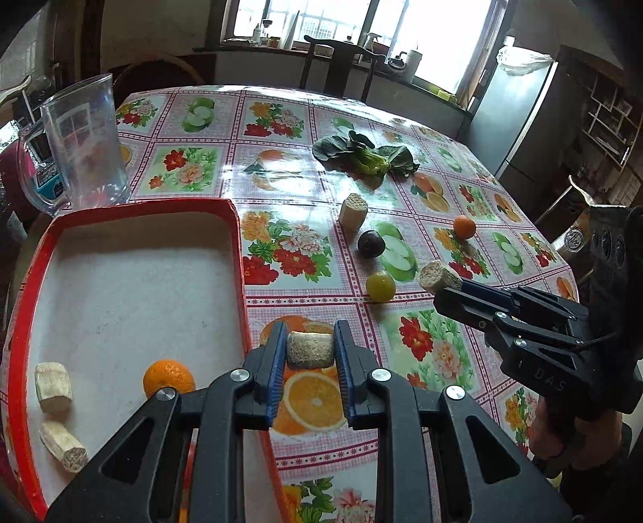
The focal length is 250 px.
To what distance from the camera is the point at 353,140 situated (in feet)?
1.096

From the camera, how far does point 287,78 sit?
1.145 meters

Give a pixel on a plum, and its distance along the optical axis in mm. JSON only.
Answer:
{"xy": [371, 244], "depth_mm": 233}

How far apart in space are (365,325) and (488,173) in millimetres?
587

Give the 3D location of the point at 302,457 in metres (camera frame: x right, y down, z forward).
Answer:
(-0.004, 0.126, 0.126)

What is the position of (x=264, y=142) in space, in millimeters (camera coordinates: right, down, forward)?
(-65, -176, 324)

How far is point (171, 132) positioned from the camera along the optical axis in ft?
0.945

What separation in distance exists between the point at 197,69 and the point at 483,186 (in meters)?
1.579

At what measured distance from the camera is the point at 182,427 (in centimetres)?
6.1

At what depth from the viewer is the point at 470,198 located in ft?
1.291

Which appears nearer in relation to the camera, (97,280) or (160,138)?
(97,280)

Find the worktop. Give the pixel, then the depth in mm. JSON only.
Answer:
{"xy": [443, 354], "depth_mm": 194}

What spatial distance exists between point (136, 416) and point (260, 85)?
1.597 metres

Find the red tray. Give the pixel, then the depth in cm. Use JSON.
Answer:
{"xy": [236, 257], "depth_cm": 18.8}

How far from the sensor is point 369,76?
1.090 m

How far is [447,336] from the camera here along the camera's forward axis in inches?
8.15

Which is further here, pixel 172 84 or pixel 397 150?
pixel 172 84

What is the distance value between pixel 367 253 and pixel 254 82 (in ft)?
4.801

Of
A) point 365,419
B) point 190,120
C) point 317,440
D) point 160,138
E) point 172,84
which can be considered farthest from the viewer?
point 172,84

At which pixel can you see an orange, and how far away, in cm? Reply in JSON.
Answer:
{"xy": [168, 377], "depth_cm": 11.4}

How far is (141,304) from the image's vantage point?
160mm
